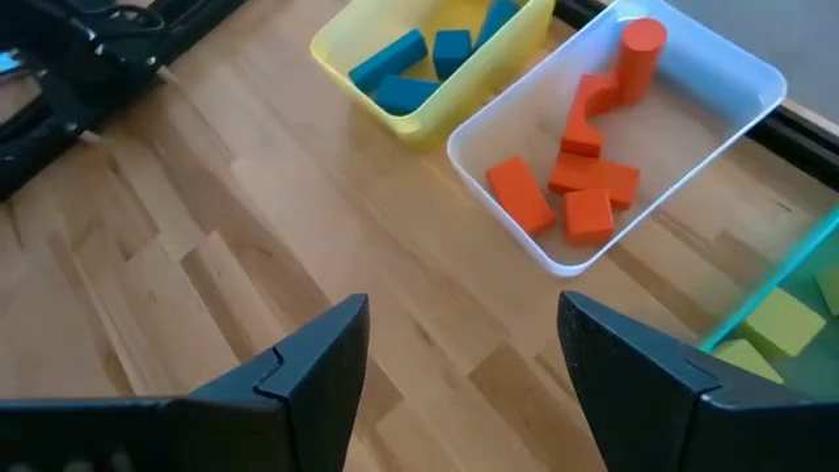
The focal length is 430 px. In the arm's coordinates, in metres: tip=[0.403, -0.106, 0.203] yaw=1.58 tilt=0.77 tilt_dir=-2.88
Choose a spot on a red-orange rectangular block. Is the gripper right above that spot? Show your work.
Red-orange rectangular block: pixel (590, 222)
Going straight down, the gripper lands at: (515, 371)
Error right in the image ≈ 0.060 m
Error up in the image ≈ 0.093 m
Image right, in the arm's axes = (cos(yaw), sin(yaw)) = (cos(1.58), sin(1.58)) = (-0.009, 1.000)
Image up, in the arm's axes = (-sin(yaw), cos(yaw)) = (-1.000, -0.009)
Move = error right × image right + error up × image up = 0.060 × (-0.009, 1.000) + 0.093 × (-1.000, -0.009) = (-0.094, 0.059) m
Goal = tip + move = (0.403, -0.106) + (-0.094, 0.059) = (0.309, -0.047) m
Distance to move = √((-0.094)² + 0.059²) = 0.111 m
Lined up (within 0.02 m)? 0.111 ≥ 0.02, so no
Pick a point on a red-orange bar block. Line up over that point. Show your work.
Red-orange bar block: pixel (595, 97)
Going straight down, the gripper lands at: (515, 371)
Error right in the image ≈ 0.078 m
Error up in the image ≈ 0.198 m
Image right, in the arm's axes = (cos(yaw), sin(yaw)) = (cos(1.58), sin(1.58)) = (-0.009, 1.000)
Image up, in the arm's axes = (-sin(yaw), cos(yaw)) = (-1.000, -0.009)
Move = error right × image right + error up × image up = 0.078 × (-0.009, 1.000) + 0.198 × (-1.000, -0.009) = (-0.199, 0.076) m
Goal = tip + move = (0.403, -0.106) + (-0.199, 0.076) = (0.204, -0.030) m
Distance to move = √((-0.199)² + 0.076²) = 0.213 m
Lined up before the move (within 0.02 m)? 0.213 ≥ 0.02, so no
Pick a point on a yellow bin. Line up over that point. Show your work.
Yellow bin: pixel (369, 25)
Going straight down, the gripper lands at: (515, 371)
Error right in the image ≈ -0.103 m
Error up in the image ≈ 0.291 m
Image right, in the arm's axes = (cos(yaw), sin(yaw)) = (cos(1.58), sin(1.58)) = (-0.009, 1.000)
Image up, in the arm's axes = (-sin(yaw), cos(yaw)) = (-1.000, -0.009)
Move = error right × image right + error up × image up = -0.103 × (-0.009, 1.000) + 0.291 × (-1.000, -0.009) = (-0.290, -0.106) m
Goal = tip + move = (0.403, -0.106) + (-0.290, -0.106) = (0.113, -0.212) m
Distance to move = √((-0.290)² + (-0.106)²) = 0.309 m
Lined up before the move (within 0.02 m)? 0.309 ≥ 0.02, so no
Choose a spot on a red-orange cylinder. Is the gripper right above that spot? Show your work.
Red-orange cylinder: pixel (645, 32)
Going straight down, the gripper lands at: (515, 371)
Error right in the image ≈ 0.110 m
Error up in the image ≈ 0.219 m
Image right, in the arm's axes = (cos(yaw), sin(yaw)) = (cos(1.58), sin(1.58)) = (-0.009, 1.000)
Image up, in the arm's axes = (-sin(yaw), cos(yaw)) = (-1.000, -0.009)
Move = error right × image right + error up × image up = 0.110 × (-0.009, 1.000) + 0.219 × (-1.000, -0.009) = (-0.220, 0.108) m
Goal = tip + move = (0.403, -0.106) + (-0.220, 0.108) = (0.183, 0.002) m
Distance to move = √((-0.220)² + 0.108²) = 0.245 m
Lined up (within 0.02 m)? 0.245 ≥ 0.02, so no
